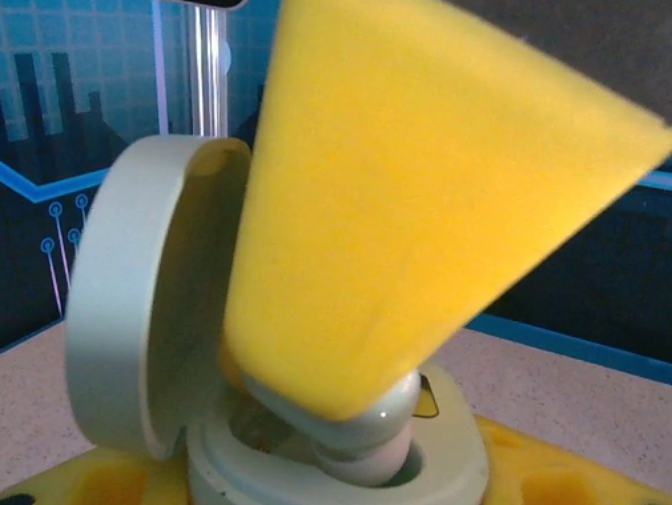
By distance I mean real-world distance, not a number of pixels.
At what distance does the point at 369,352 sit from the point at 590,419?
1.806 ft

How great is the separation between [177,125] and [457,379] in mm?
517

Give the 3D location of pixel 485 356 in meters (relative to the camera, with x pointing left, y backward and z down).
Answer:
(-0.172, -0.599, 0.120)

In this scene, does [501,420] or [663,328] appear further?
[663,328]

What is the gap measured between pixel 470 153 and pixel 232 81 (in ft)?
2.545

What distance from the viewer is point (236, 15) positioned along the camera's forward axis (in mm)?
718

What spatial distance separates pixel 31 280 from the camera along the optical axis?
0.591m

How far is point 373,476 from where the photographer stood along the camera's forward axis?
0.060m

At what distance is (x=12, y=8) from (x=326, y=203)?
0.609 meters

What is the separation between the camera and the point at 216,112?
767 millimetres

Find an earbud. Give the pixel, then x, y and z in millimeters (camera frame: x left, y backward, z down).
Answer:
(369, 451), at (-4, -55, 21)

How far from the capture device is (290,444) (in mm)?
66

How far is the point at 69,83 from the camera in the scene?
579 millimetres

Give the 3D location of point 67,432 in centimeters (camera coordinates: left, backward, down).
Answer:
(23.7, -44.9, 15.8)

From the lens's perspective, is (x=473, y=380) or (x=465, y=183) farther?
(x=473, y=380)

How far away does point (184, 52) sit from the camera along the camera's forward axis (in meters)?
0.723

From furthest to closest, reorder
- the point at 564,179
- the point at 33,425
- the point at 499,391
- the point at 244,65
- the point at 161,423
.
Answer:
the point at 244,65 → the point at 499,391 → the point at 33,425 → the point at 161,423 → the point at 564,179

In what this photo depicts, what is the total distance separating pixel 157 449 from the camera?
0.199 ft
